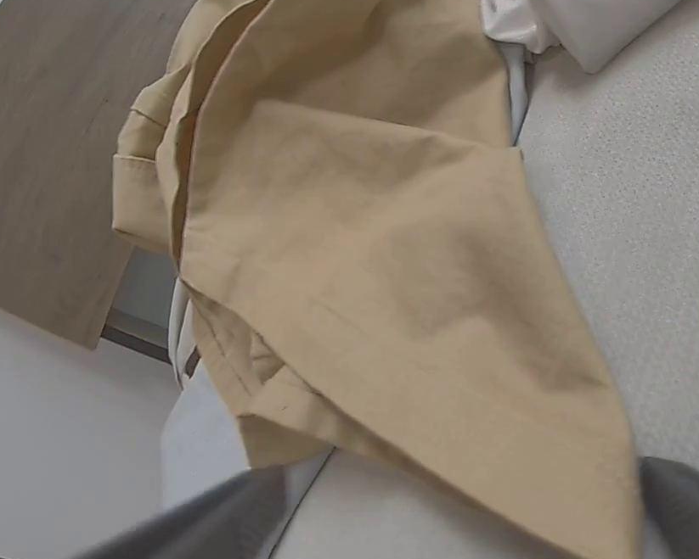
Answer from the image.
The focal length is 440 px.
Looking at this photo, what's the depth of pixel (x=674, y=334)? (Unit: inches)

3 inches

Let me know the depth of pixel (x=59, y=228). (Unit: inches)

25 inches

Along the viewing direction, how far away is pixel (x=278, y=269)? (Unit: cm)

19 centimeters

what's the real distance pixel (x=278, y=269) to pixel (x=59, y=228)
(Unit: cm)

63 centimeters

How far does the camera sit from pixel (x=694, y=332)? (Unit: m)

0.08 meters

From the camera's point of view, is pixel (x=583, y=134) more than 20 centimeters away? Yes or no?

No

